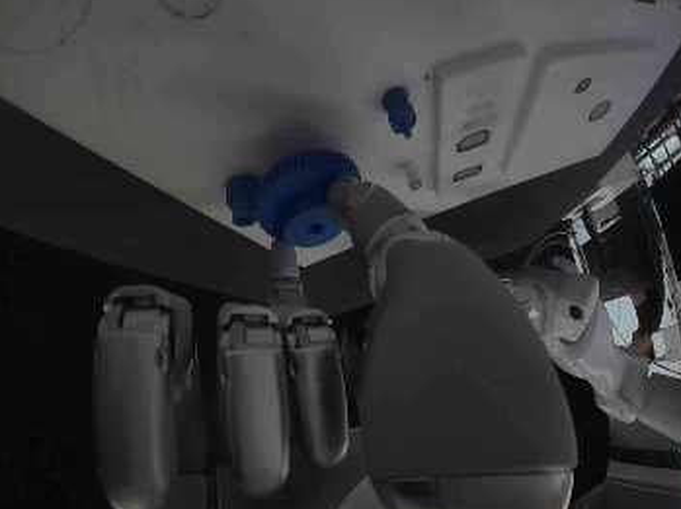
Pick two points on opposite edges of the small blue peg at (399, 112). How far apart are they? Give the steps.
Actual size ≈ 2.2 cm
Edges: (392, 89), (408, 137)
Apparent size = √((408 - 392)² + (137 - 89)²) = 51 px
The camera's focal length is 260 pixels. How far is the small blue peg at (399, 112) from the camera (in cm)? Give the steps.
Depth = focal length · actual size / apparent size = 260 · 2.2 / 51 = 11.2 cm
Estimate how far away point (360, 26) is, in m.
0.085
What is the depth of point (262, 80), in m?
0.097
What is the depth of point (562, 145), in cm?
18.3
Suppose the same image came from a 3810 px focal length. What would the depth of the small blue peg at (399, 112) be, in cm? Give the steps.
Depth = focal length · actual size / apparent size = 3810 · 2.2 / 51 = 164.4 cm
